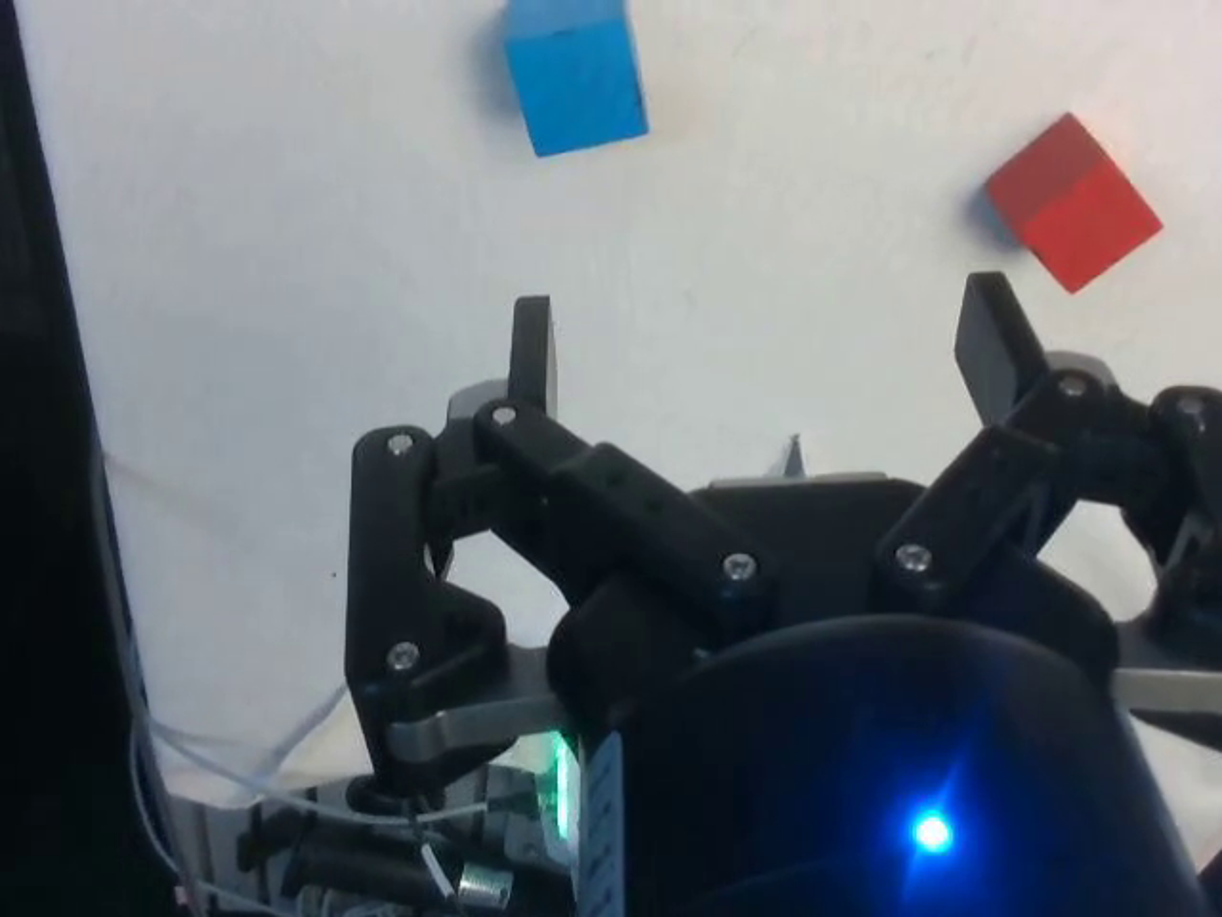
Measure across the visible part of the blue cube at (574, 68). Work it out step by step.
Actual size ~ 4.9 cm
Edge pixels: (514, 81), (634, 57)
Size in the image = sqrt((634 - 514)**2 + (81 - 57)**2) = 122 px
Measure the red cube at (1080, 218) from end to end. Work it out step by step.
Actual size ~ 6.6 cm
Edge pixels: (1024, 150), (1115, 261)
Size in the image = sqrt((1115 - 1024)**2 + (261 - 150)**2) = 144 px
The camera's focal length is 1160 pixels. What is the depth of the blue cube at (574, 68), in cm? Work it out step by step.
Depth = focal length * actual size / size in the image = 1160 * 4.9 / 122 = 46.6 cm
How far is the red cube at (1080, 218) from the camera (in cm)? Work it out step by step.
Depth = focal length * actual size / size in the image = 1160 * 6.6 / 144 = 53.2 cm
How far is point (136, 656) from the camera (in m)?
0.75
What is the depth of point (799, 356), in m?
0.61
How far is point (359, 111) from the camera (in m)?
0.52
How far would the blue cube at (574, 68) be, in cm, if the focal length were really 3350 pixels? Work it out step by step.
Depth = focal length * actual size / size in the image = 3350 * 4.9 / 122 = 134.5 cm
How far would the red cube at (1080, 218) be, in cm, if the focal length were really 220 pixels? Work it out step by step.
Depth = focal length * actual size / size in the image = 220 * 6.6 / 144 = 10.1 cm
